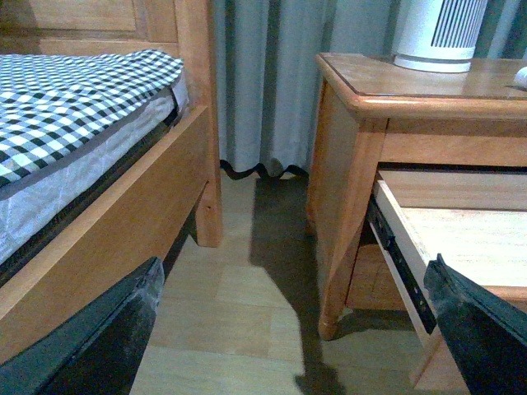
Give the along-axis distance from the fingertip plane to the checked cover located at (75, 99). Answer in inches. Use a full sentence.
The approach depth from the fingertips to the checked cover located at (75, 99) is about 11.2 in.
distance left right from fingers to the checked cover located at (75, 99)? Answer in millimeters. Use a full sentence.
To be in line with the checked cover located at (75, 99), the fingertips should slide 211 mm to the left.
